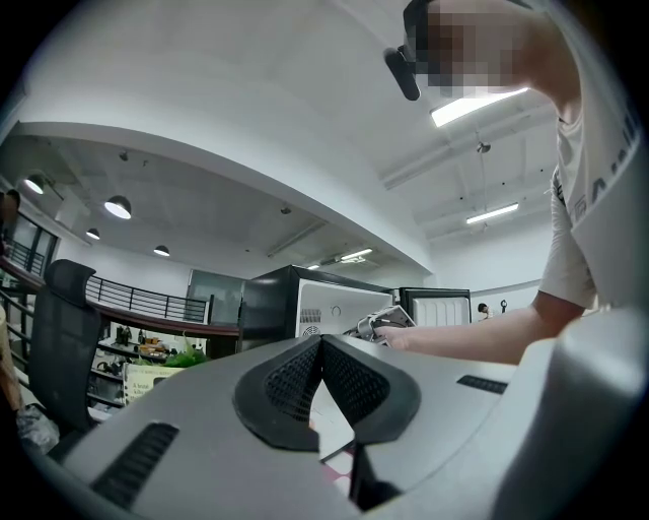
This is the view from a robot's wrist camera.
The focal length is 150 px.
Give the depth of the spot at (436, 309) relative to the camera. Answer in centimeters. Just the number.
47.6

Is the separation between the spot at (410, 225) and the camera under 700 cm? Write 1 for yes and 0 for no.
1

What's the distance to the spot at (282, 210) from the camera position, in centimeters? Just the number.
277.6

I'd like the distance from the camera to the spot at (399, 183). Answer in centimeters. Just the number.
248.1

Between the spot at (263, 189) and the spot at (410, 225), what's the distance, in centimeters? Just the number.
316.4

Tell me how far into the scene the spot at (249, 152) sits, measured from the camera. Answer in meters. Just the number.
1.059

